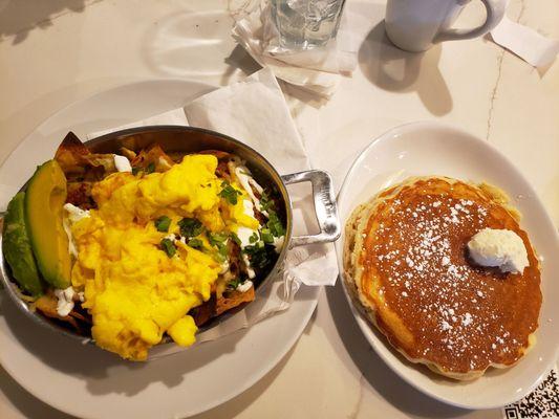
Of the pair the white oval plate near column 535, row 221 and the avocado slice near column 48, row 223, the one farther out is the white oval plate.
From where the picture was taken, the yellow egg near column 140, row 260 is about 17.9 inches away.
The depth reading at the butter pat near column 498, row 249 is 20.2 inches.
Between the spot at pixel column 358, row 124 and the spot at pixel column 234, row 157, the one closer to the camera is the spot at pixel column 234, row 157.
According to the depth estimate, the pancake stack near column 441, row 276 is 20.8 inches from the camera.
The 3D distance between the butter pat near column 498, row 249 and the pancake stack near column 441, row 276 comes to 2.1 inches.
